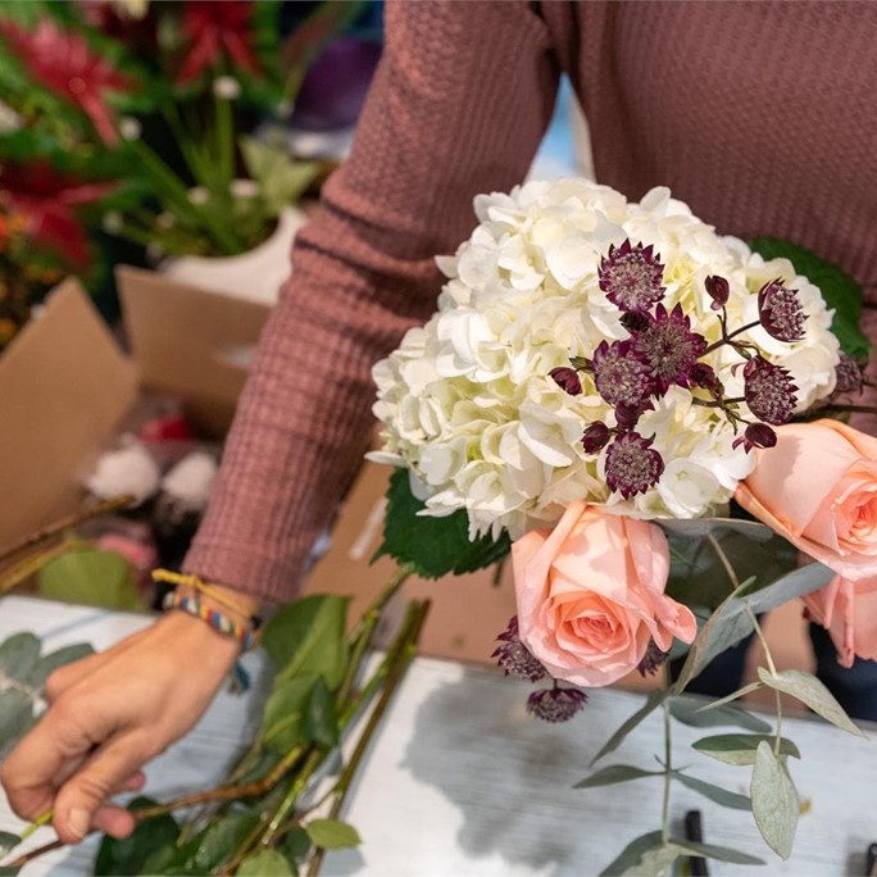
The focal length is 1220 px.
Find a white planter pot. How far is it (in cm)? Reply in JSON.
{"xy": [245, 266], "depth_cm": 122.9}
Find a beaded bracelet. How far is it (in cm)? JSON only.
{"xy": [205, 609], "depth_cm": 62.6}
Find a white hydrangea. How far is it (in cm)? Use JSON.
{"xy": [549, 321], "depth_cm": 45.7}
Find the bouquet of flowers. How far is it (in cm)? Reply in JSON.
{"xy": [677, 463], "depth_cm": 44.3}
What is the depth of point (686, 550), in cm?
49.4
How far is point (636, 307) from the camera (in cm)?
43.3
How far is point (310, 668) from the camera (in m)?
0.630
